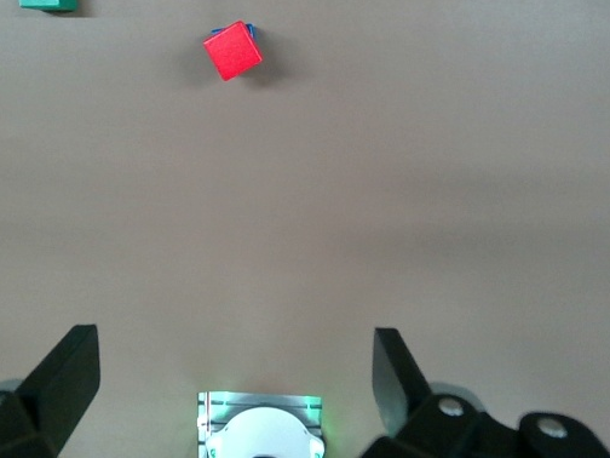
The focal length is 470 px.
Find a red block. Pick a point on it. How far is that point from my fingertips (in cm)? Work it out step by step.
Where the fingertips would meet: pixel (240, 339), depth ≈ 16.4 cm
Red block: pixel (234, 52), depth ≈ 51.5 cm
Forward = object depth − fingertip depth = 51.5 − 16.4 = 35.1 cm
Right of the fingertips ≈ -3.0 cm
Down from the fingertips ≈ -18.8 cm
Distance = √(forward² + right² + down²) = √(35.1² + (-3.0)² + (-18.8)²) = 39.9 cm
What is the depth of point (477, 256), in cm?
66.3
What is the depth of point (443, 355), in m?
0.70
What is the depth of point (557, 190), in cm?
63.8
